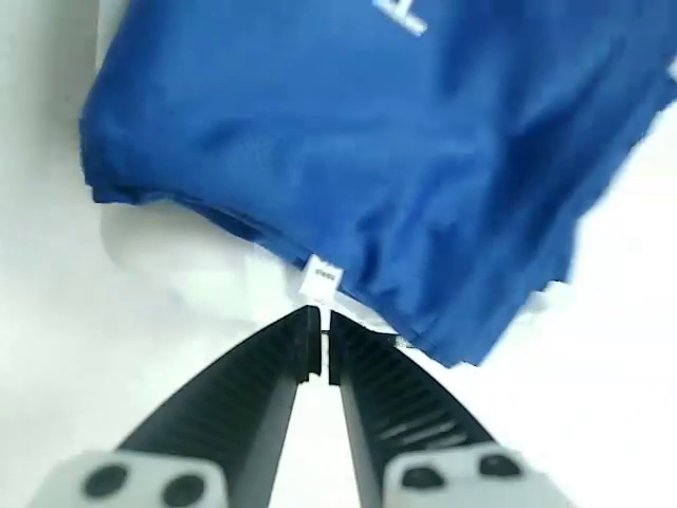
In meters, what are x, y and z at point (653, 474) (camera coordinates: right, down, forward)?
(0.200, 0.146, 0.314)

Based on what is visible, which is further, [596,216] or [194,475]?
[596,216]

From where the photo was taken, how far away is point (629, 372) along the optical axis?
0.298m

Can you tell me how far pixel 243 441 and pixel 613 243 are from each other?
26.6 centimetres

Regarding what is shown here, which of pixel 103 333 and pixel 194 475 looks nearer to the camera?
pixel 194 475

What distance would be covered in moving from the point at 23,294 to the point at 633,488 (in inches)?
14.43

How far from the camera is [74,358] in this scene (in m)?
0.211

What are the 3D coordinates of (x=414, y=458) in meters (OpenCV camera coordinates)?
(0.010, 0.033, 0.078)

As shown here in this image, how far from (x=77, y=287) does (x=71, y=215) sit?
3.1 cm

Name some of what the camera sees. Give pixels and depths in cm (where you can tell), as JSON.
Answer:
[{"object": "white shirt", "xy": [191, 266], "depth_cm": 21.9}, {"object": "small white tag", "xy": [319, 279]}, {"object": "blue shirt", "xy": [349, 139]}]

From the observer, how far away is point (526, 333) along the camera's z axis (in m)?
0.272

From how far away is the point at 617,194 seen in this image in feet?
0.910

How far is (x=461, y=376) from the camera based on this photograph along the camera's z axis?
0.868 ft

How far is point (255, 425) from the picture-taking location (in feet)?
0.288

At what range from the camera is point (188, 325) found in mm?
222

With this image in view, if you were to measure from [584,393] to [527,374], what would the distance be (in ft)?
0.144

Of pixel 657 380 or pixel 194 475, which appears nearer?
pixel 194 475

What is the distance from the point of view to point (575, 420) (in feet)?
0.954
